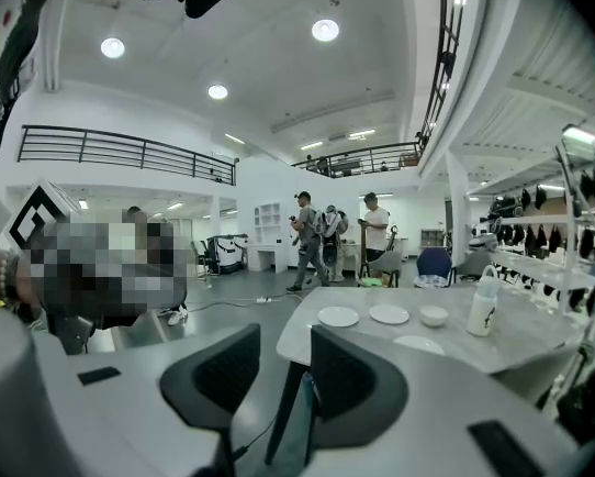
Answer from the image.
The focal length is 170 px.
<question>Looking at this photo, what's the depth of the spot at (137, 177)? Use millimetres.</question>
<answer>The camera is 2763 millimetres from the spot at (137, 177).</answer>
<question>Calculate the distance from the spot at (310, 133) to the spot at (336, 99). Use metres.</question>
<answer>Close to 2.253 metres.</answer>
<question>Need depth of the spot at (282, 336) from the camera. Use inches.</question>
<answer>Roughly 18.8 inches from the viewpoint.</answer>
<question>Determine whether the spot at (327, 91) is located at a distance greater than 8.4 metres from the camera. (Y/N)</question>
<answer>N.</answer>
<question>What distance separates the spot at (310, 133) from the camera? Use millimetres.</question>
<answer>7349 millimetres from the camera.</answer>
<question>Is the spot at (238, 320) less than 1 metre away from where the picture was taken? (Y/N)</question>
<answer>N.</answer>
